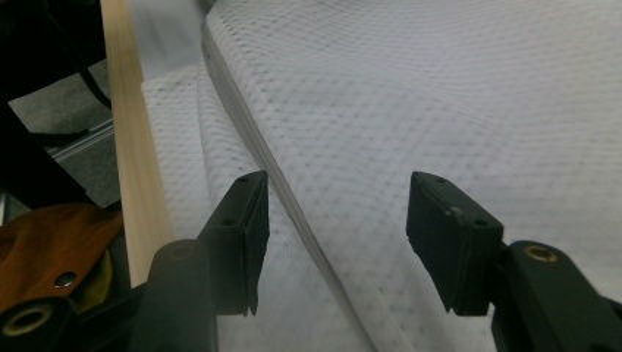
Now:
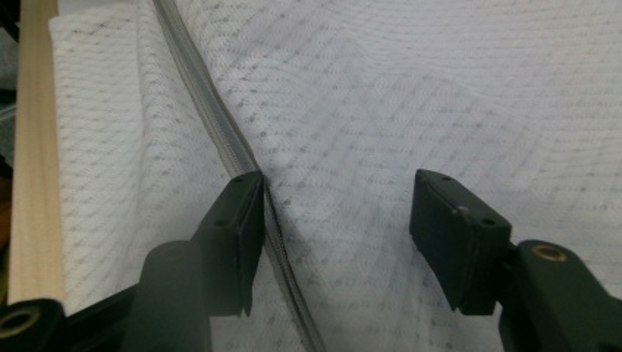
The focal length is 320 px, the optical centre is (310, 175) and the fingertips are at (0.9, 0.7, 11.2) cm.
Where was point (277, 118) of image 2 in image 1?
[300, 138]
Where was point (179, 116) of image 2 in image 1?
[232, 147]
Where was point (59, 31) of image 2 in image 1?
[149, 91]
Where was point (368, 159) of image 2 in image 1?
[371, 163]
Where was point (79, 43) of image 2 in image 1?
[164, 98]
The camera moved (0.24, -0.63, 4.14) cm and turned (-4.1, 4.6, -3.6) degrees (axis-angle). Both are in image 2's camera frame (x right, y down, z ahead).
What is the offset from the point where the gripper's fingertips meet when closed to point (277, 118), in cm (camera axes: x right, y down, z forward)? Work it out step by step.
Same point in image 1: (300, 138)
Lens distortion: small
Without the rotation = (300, 138) rotated by (4.1, -4.6, 3.6) degrees = (277, 113)
Parallax in y = 113 − 118 = -5 px, too small to triangulate
Depth by eye ≈ 10.1 cm
Right of the camera = (x − centre x) × depth / focal length = (277 − 310) × 10.1 / 320 = -1.0 cm
Down from the camera = (y − centre y) × depth / focal length = (118 − 175) × 10.1 / 320 = -1.8 cm
From the fingertips = (right, down, depth) − fingertips = (-1.0, -1.8, 10.1) − (0.9, 0.7, 11.2) = (-1.9, -2.5, -1.1) cm
If I closed now, would that point be between the fingertips? no
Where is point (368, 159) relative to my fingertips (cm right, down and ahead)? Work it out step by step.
Same point in image 1: (371, 163)
Lens distortion: too large to triangulate
Depth by eye ≈ 10.8 cm
Right of the camera = (x − centre x) × depth / focal length = (368 − 310) × 10.8 / 320 = 2.0 cm
Down from the camera = (y − centre y) × depth / focal length = (159 − 175) × 10.8 / 320 = -0.5 cm
From the fingertips = (right, down, depth) − fingertips = (2.0, -0.5, 10.8) − (0.9, 0.7, 11.2) = (1.1, -1.2, -0.4) cm
If I closed now, would that point be between the fingertips? maybe
